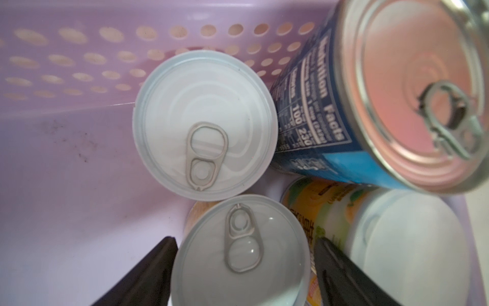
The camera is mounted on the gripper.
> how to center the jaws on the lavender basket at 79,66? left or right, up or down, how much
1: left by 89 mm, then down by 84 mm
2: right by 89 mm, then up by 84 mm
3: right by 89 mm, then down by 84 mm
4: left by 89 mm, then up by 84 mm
4
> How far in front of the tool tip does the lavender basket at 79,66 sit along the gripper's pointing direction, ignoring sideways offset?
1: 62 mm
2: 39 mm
2
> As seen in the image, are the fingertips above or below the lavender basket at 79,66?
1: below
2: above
1
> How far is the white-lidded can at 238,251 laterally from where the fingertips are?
left by 4 mm
